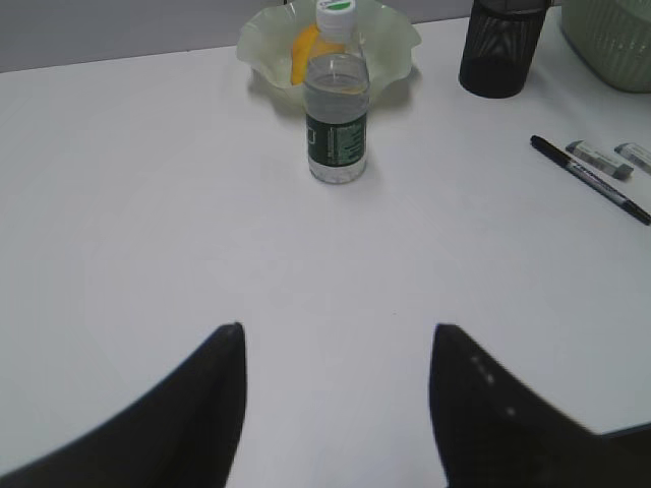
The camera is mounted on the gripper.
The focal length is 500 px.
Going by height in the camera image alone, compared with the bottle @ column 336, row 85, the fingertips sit lower.
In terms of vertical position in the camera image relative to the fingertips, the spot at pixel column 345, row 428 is further down.
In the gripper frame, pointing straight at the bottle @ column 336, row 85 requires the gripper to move up.
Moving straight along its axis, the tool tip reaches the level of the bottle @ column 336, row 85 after 33.7 cm.
